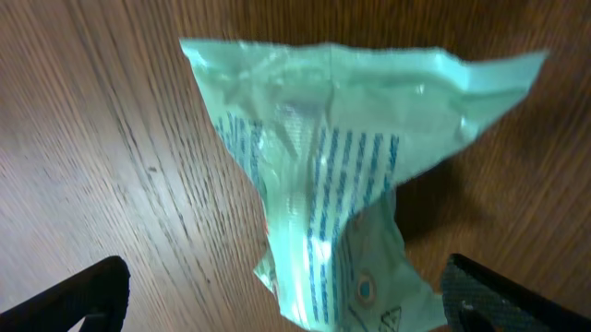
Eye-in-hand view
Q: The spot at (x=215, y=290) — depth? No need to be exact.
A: Somewhere near 0.17 meters.
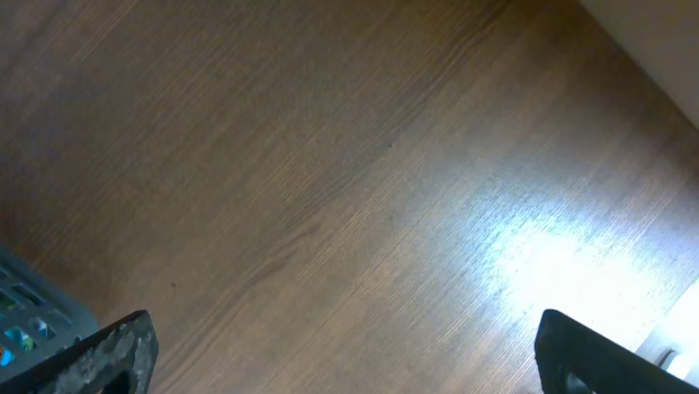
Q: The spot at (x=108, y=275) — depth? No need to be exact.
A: Somewhere near 0.36 meters.
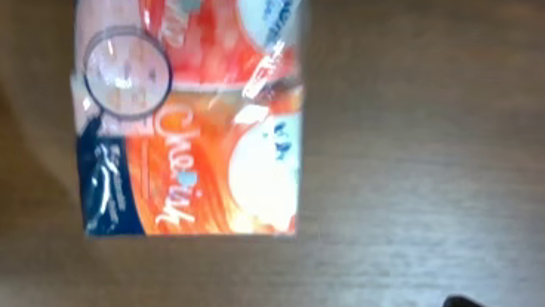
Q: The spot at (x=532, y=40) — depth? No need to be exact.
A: Somewhere near 0.22 meters.
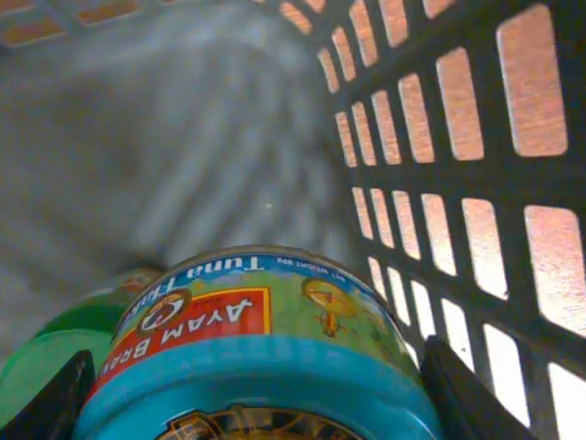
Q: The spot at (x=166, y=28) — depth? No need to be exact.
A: Somewhere near 0.19 meters.
